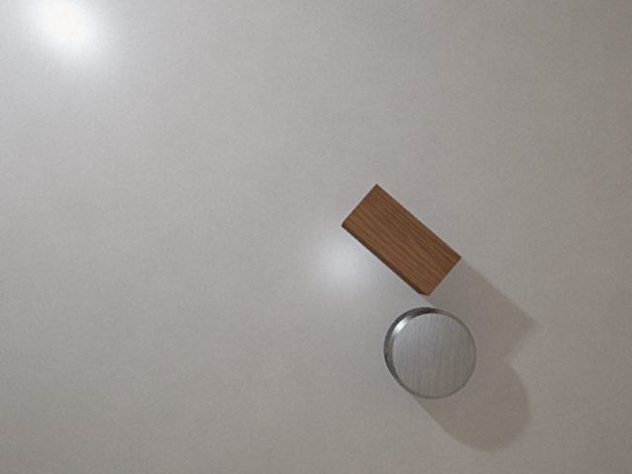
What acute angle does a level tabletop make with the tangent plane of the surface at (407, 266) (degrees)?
0
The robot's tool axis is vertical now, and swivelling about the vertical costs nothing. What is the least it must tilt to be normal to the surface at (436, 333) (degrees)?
0
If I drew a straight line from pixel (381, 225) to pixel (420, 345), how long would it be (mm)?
119
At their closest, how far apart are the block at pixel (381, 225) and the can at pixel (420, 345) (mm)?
13
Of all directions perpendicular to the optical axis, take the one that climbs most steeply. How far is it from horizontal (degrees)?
4
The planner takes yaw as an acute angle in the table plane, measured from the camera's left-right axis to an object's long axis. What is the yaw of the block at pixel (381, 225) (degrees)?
41
